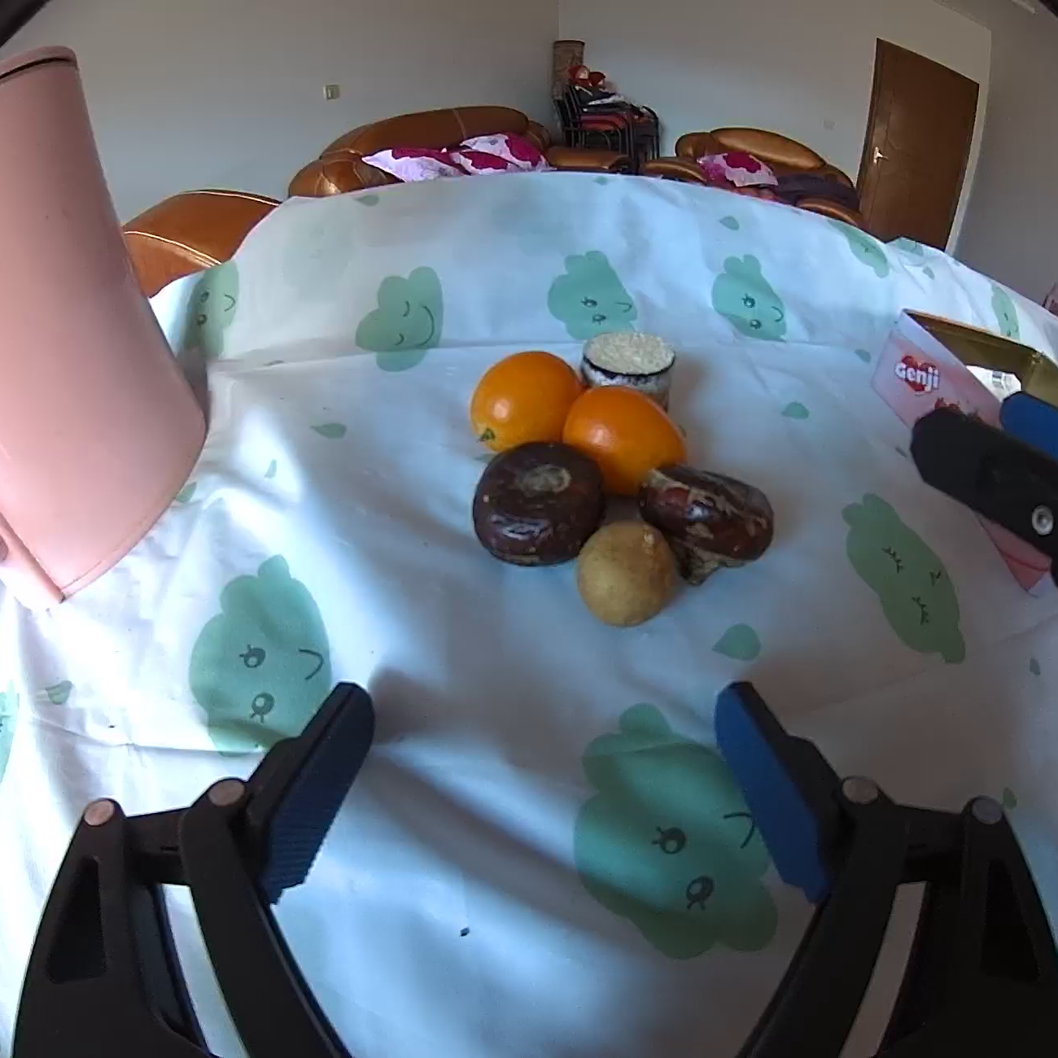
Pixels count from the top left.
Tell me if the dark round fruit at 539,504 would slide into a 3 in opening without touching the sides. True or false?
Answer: True.
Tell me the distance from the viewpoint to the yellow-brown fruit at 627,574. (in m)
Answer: Around 0.117 m.
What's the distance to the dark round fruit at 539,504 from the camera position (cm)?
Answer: Around 13.1 cm.
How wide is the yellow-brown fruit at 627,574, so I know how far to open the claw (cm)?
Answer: Around 2.6 cm.
